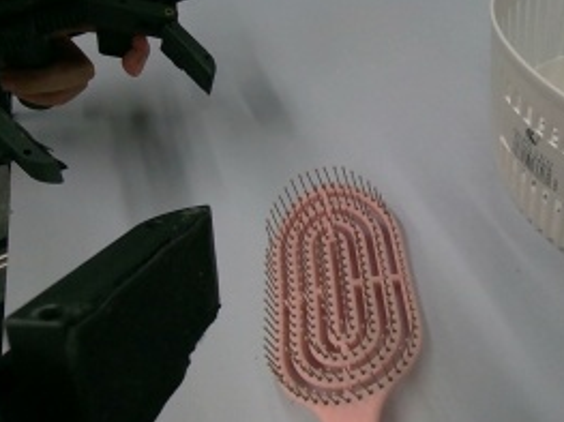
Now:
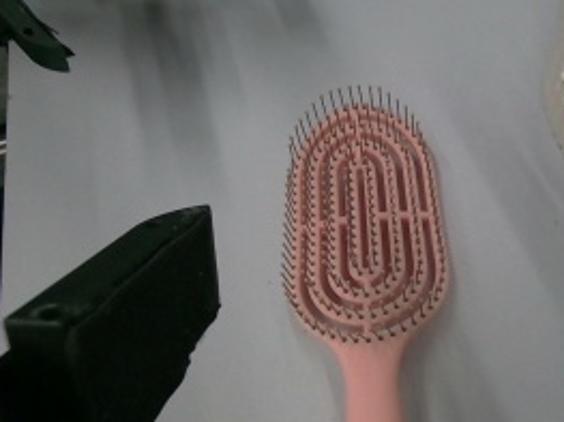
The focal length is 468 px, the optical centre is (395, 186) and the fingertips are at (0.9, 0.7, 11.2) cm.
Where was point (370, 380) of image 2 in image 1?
out of view
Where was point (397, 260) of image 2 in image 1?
[372, 322]
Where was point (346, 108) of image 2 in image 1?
[315, 188]
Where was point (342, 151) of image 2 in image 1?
[314, 227]
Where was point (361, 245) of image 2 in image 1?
[337, 312]
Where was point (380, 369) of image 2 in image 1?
out of view
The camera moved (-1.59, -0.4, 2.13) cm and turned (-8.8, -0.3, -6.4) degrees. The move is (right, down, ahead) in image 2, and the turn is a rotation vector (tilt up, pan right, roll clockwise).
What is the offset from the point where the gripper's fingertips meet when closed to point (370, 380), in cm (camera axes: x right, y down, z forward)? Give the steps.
Same point in image 1: out of view, so can't triangulate
Depth ≈ 17.2 cm
Right of the camera = (x − centre x) × depth ÷ focal length = (370 − 395) × 17.2 ÷ 468 = -0.9 cm
Down from the camera = (y − centre y) × depth ÷ focal length = (380 − 186) × 17.2 ÷ 468 = 7.1 cm
From the fingertips = (right, down, depth) − fingertips = (-0.9, 7.1, 17.2) − (0.9, 0.7, 11.2) = (-1.8, 6.4, 6.0) cm
Between the fingers? no
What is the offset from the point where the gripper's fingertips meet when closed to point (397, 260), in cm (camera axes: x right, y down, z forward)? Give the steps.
Same point in image 1: (372, 322)
Lens distortion: small
With the camera's turn undone = (372, 322) rotated by (8.8, 0.3, 6.4) degrees = (365, 244)
Disparity in x = 365 − 397 = -32 px
Pixels from centre = 365 − 395 = -30 px
Depth = (focal length × move right − pixels from centre × move ahead) ÷ disparity = (468 × (-1.59) − (-30) × 2.13) ÷ (-32) = (-744.12 − (-63.9)) ÷ (-32) = -680.22 ÷ (-32) = 21.3 cm
Right of the camera = (x − centre x) × depth ÷ focal length = (397 − 395) × 21.3 ÷ 468 = 0.1 cm
Down from the camera = (y − centre y) × depth ÷ focal length = (260 − 186) × 21.3 ÷ 468 = 3.4 cm
From the fingertips = (right, down, depth) − fingertips = (0.1, 3.4, 21.3) − (0.9, 0.7, 11.2) = (-0.8, 2.7, 10.1) cm
Between the fingers? no
